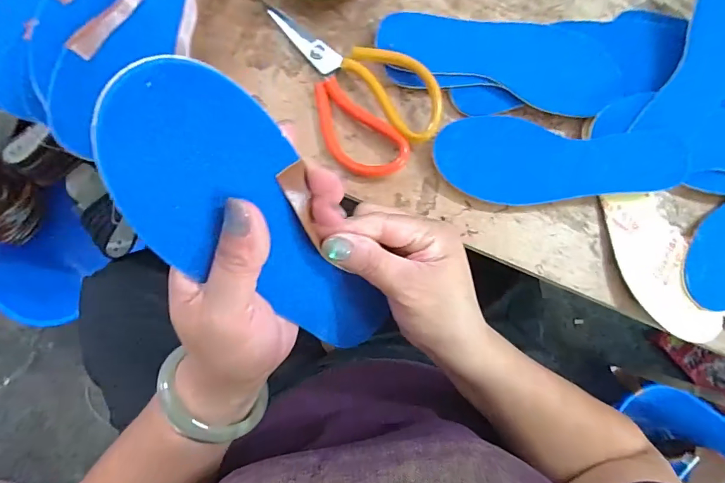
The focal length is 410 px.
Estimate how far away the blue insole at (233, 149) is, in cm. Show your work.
Opposite edges: (128, 65), (341, 347)
True span: about 18.8 cm
Span in pixels = sqrt((341 - 128)^2 + (347 - 65)^2) = 353 px
Depth = focal length * true span / span in pixels = 410 * 18.8 / 353 = 21.8 cm
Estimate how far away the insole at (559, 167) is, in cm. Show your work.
Opposite edges: (433, 152), (684, 173)
True span: about 22.8 cm
Span in pixels = sqrt((684 - 433)^2 + (173 - 152)^2) = 252 px
Depth = focal length * true span / span in pixels = 410 * 22.8 / 252 = 37.1 cm
